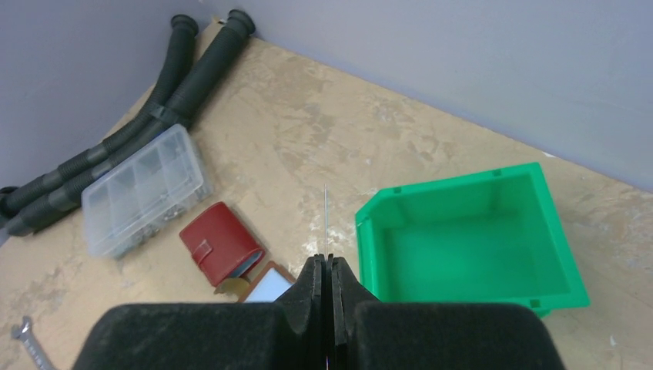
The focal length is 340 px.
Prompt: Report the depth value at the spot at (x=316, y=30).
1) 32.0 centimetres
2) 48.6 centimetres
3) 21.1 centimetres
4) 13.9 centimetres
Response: 2

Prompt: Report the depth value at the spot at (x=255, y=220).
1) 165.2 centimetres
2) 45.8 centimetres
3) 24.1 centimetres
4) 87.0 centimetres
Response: 2

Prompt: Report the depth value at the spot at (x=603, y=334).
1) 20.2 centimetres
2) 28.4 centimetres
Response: 2

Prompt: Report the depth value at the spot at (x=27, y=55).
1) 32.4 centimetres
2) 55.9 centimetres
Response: 2

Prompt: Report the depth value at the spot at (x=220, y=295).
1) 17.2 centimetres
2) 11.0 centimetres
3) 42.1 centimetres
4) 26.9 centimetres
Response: 3

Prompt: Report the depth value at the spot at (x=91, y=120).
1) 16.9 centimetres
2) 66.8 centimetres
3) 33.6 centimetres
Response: 2

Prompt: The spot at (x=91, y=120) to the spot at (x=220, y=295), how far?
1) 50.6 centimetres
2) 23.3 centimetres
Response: 1

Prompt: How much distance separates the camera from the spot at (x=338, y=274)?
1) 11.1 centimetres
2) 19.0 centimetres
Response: 1

